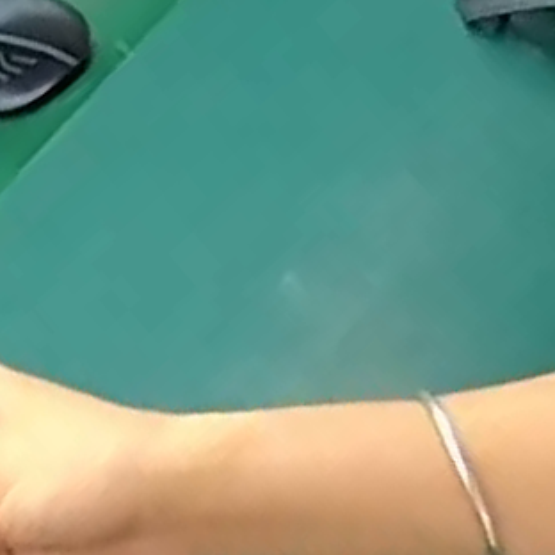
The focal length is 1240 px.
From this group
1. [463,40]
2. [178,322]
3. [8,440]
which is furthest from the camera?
[463,40]

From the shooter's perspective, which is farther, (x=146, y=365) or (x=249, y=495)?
(x=146, y=365)

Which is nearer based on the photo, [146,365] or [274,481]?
[274,481]

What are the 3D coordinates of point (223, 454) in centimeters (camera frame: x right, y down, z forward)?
(-1.6, 5.3, 37.8)

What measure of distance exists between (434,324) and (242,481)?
149 mm

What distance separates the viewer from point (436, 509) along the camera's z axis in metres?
0.38

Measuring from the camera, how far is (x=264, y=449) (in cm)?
38.2

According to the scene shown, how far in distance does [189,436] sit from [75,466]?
3.6cm

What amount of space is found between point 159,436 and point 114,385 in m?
0.11

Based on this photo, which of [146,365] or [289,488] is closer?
[289,488]

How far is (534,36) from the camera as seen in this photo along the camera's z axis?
1.821ft

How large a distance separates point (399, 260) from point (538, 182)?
3.07 inches

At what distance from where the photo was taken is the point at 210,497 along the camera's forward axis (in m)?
0.38

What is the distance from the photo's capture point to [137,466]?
1.215 ft

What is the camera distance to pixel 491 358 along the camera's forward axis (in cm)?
51.0

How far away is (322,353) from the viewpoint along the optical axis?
18.79 inches

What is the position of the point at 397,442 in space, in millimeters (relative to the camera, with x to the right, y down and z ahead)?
(37, 50, 385)

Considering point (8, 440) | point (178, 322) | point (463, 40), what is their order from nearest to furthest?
point (8, 440)
point (178, 322)
point (463, 40)

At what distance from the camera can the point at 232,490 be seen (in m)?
0.38

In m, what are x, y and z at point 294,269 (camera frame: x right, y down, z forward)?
(0.007, -0.003, 0.488)

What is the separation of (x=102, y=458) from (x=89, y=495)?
0.01 meters

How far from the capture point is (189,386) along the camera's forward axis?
0.49 meters

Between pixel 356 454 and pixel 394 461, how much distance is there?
1.1 cm
